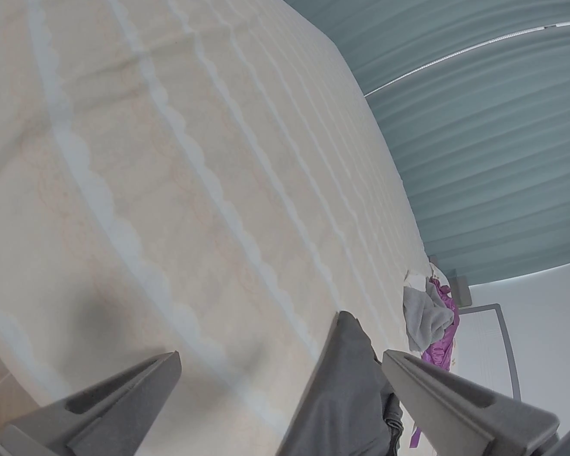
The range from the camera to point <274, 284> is 18.3 cm.
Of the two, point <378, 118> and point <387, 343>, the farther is point <378, 118>.
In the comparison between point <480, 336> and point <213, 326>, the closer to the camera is point <213, 326>.
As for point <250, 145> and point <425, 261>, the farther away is point <425, 261>.
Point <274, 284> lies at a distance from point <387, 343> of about 31.9 cm.
